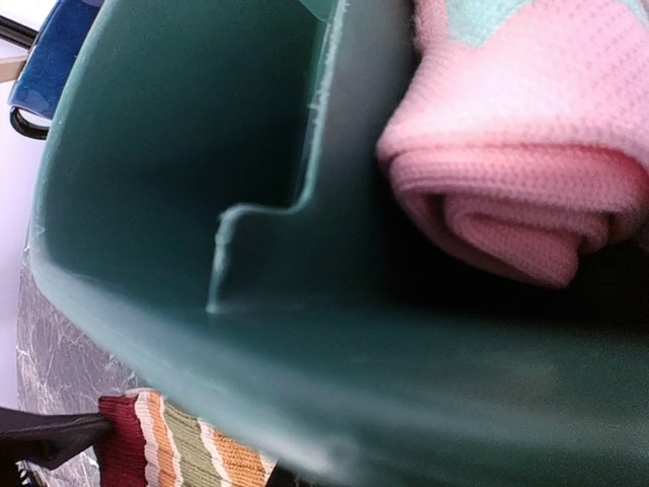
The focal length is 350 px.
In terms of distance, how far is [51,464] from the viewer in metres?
0.13
